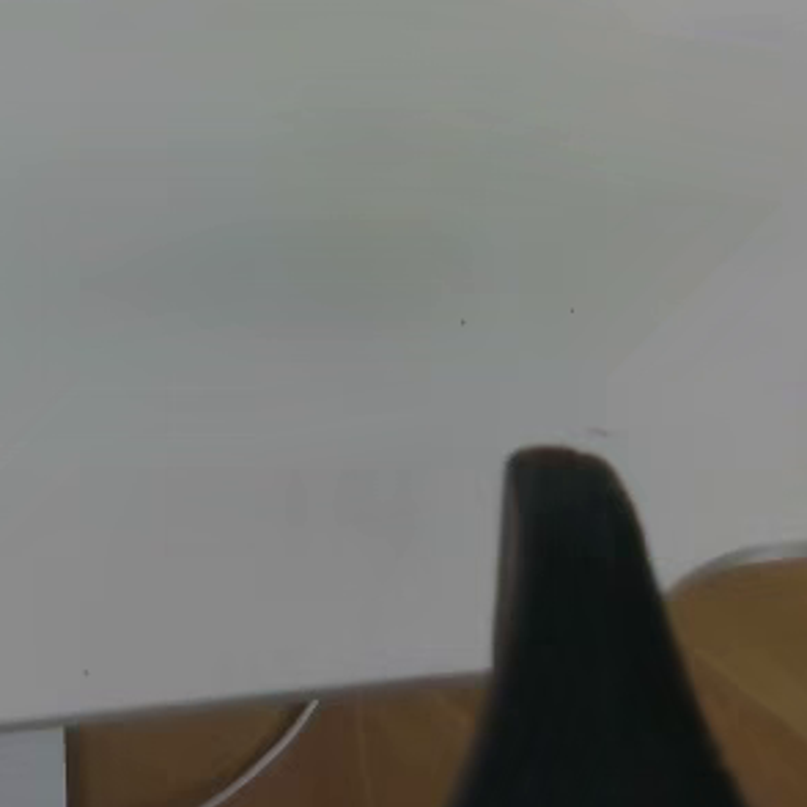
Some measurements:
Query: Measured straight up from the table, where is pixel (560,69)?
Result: It's 0 mm up.
